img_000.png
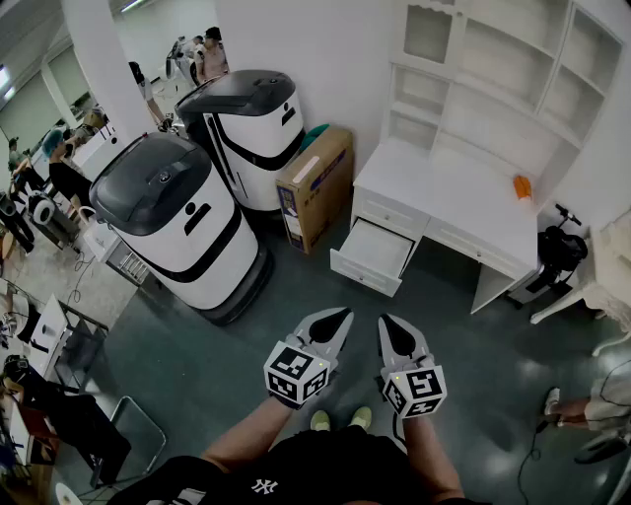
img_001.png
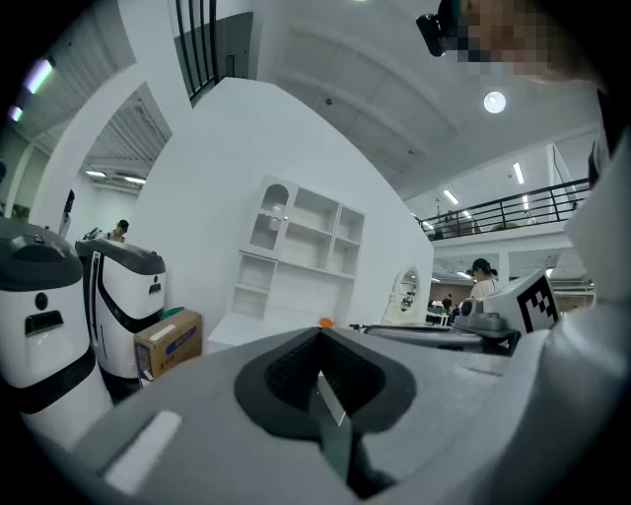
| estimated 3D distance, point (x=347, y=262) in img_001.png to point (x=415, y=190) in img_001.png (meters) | 4.2 |
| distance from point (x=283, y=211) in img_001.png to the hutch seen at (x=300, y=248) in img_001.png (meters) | 0.4 |
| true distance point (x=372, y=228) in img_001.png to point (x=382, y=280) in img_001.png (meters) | 0.6 |
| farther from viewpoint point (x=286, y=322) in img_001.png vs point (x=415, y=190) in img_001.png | point (x=415, y=190) in img_001.png |
